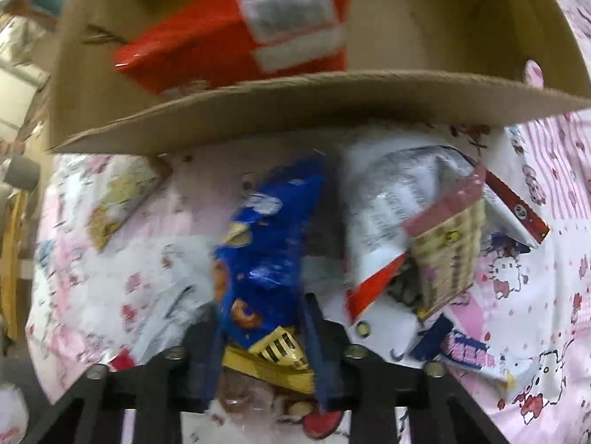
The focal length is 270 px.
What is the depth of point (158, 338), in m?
0.159
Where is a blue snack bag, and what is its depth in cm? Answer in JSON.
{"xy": [258, 257], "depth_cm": 10.4}
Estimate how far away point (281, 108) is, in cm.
10.4
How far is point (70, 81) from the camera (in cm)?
10.9
